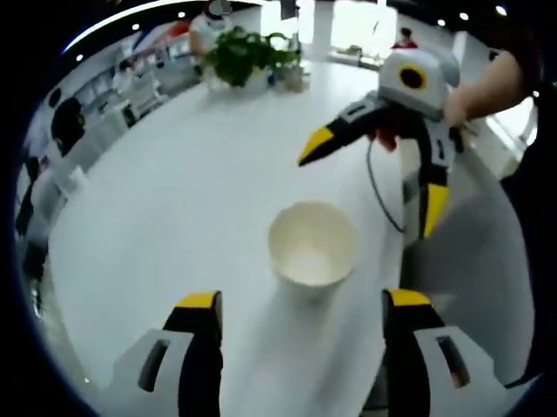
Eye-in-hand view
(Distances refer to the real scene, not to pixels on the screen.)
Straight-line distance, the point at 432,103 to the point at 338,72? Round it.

about 1.29 metres

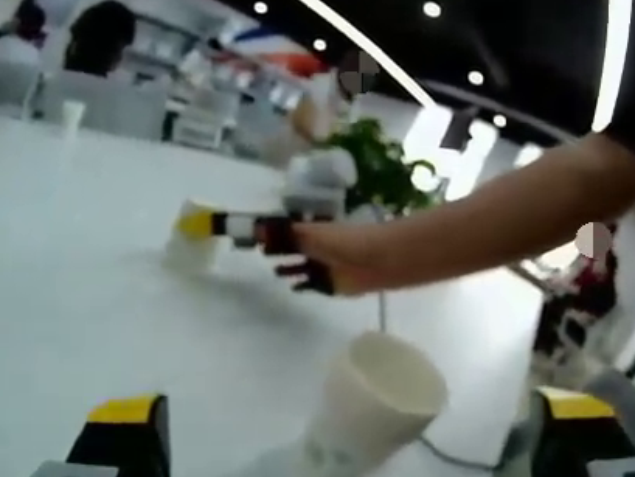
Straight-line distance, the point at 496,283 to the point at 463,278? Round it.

about 0.31 metres

